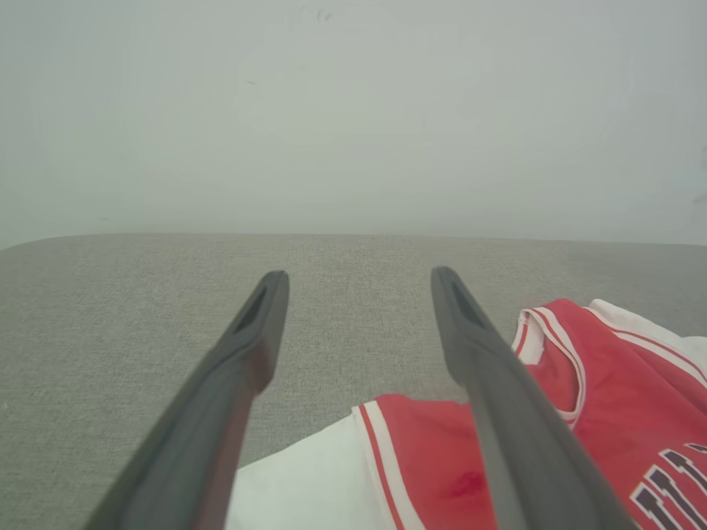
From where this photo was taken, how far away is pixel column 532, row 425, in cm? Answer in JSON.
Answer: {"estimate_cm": 6.0}
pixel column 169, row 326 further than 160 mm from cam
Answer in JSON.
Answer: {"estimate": true}
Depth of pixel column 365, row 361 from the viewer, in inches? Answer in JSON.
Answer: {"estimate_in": 11.0}
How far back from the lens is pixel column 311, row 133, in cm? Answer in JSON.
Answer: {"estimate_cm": 56.7}
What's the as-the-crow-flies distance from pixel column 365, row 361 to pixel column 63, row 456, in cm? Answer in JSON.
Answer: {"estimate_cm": 19.4}
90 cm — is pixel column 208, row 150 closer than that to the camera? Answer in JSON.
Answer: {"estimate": true}
